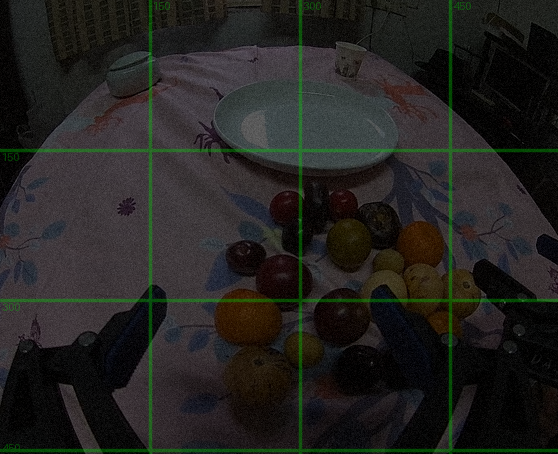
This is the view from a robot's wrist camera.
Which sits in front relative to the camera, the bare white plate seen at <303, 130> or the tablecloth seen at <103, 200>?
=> tablecloth
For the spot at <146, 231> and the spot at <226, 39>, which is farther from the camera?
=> spot at <226, 39>
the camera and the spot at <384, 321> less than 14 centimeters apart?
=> Yes.
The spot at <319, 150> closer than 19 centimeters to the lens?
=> No.
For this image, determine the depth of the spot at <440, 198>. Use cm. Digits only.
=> 26.7
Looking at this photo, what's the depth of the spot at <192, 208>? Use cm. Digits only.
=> 24.4
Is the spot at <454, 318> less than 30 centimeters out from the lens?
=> Yes.
